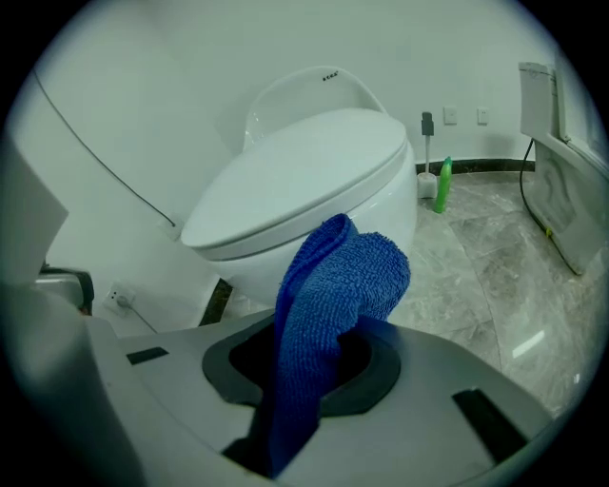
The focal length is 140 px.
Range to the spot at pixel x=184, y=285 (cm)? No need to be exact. ~48 centimetres.
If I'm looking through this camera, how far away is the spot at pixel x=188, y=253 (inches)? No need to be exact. ~21 inches.
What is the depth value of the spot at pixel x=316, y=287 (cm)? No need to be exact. ~7 centimetres.
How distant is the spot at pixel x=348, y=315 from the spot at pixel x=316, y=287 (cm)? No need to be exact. ~2 centimetres.
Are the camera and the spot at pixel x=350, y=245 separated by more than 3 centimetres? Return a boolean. True
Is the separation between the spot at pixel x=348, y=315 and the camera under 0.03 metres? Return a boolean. False
